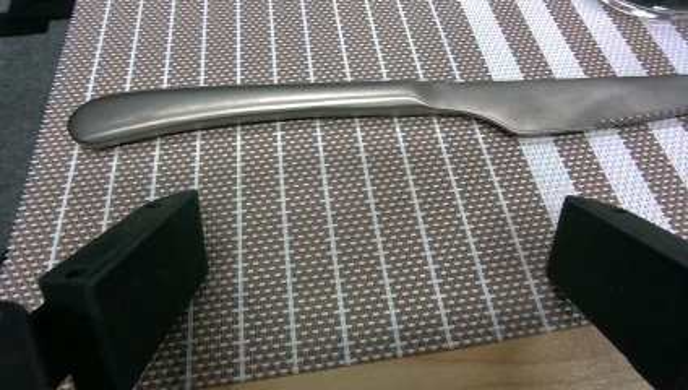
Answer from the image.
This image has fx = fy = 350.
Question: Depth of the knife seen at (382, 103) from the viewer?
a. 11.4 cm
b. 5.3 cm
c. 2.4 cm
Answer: a

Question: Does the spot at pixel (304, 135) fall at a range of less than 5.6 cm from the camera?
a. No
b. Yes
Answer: a

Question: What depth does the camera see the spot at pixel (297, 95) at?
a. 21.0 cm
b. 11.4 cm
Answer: b

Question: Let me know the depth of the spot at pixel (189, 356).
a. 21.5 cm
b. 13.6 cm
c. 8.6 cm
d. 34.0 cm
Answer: c

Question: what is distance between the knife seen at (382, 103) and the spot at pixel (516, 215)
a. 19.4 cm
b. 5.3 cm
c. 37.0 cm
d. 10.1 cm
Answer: b

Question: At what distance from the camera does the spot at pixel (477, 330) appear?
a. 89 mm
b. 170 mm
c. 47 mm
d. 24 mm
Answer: a

